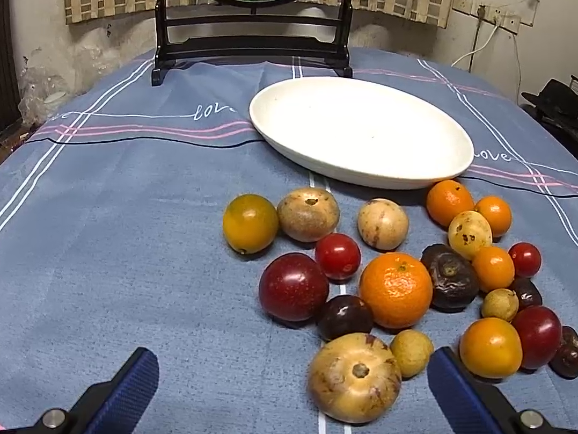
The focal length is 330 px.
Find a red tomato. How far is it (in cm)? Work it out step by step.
Position in the image: (338, 254)
Opposite edges: (326, 235), (351, 275)
Size in the image = √((351 − 326)² + (275 − 235)²) = 47 px
Physical size ≈ 3.0 cm
Distance = focal length × physical size ÷ size in the image = 330 × 3.0 ÷ 47 = 21.1 cm
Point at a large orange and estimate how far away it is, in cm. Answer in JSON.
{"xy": [394, 286], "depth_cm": 17.7}
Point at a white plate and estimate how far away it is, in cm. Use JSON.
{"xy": [365, 133], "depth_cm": 36.2}
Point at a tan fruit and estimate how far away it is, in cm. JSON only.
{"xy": [356, 378], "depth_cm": 14.3}
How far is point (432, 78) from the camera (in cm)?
56.1
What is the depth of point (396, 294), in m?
0.176
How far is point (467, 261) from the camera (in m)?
0.209
